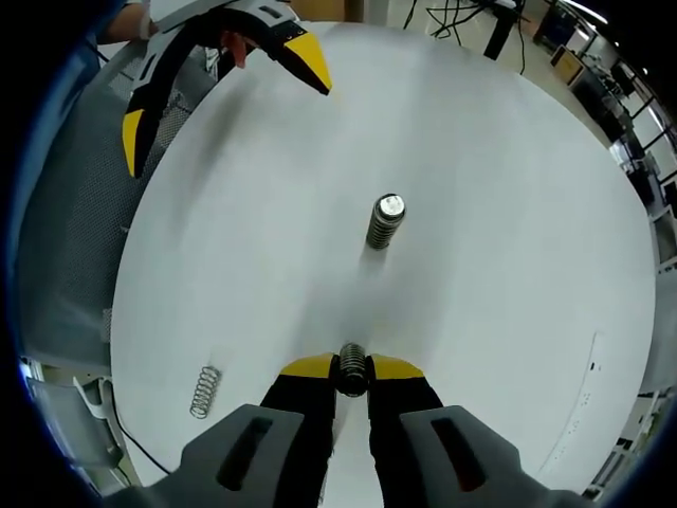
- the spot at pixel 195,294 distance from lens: 14.6 centimeters
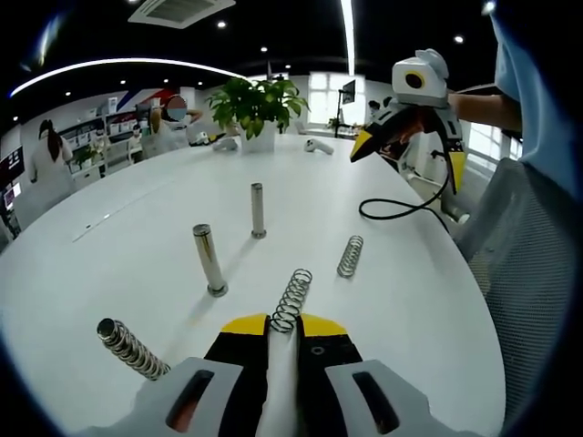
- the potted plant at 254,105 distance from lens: 58.7 centimeters
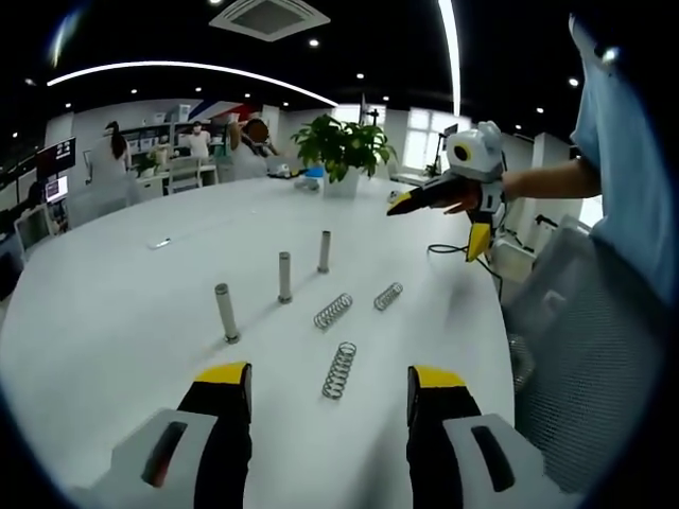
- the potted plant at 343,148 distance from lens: 72.3 centimeters
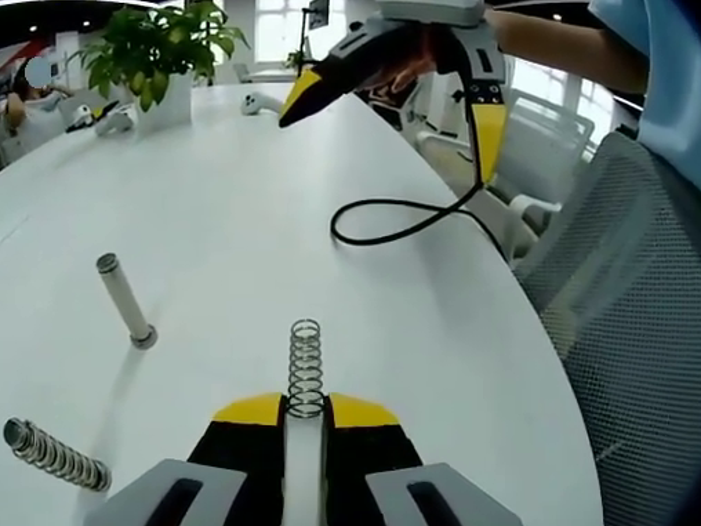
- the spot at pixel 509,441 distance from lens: 11.5 centimeters
